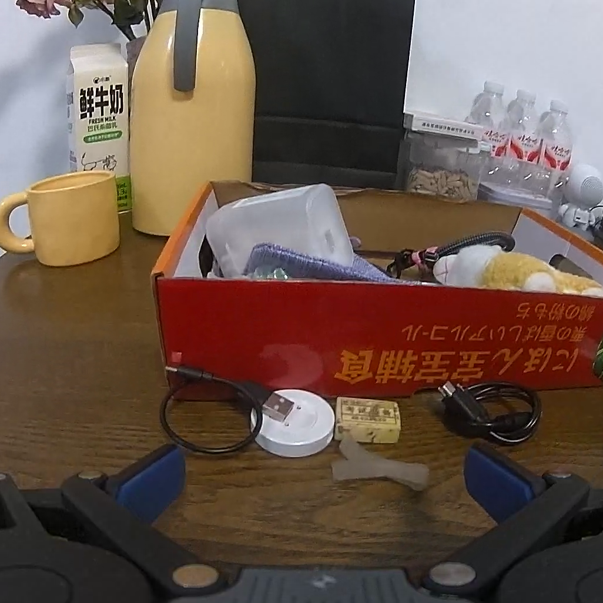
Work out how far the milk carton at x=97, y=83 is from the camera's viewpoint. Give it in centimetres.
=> 41.4 centimetres
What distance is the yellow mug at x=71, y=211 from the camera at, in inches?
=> 13.4 inches
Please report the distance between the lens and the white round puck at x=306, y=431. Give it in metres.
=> 0.200 metres
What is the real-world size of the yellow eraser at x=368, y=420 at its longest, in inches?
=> 1.2 inches
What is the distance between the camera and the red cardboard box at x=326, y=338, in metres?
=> 0.209 metres
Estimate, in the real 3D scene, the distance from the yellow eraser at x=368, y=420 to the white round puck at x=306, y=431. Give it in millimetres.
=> 30 millimetres
